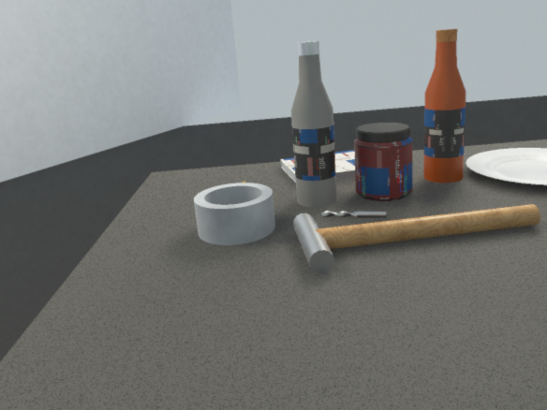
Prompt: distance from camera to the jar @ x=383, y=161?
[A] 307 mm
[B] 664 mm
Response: B

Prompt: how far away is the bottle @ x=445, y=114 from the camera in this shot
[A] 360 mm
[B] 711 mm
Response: B

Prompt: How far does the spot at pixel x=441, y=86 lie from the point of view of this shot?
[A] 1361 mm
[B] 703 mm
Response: B

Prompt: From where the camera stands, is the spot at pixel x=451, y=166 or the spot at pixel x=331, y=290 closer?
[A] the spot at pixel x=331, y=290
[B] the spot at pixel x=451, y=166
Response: A

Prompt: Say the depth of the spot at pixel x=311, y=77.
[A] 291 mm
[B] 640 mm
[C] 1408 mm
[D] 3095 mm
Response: B

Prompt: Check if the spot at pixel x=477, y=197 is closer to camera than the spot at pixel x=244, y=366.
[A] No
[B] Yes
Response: A

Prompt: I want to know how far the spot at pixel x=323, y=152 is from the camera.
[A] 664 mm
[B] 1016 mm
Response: A

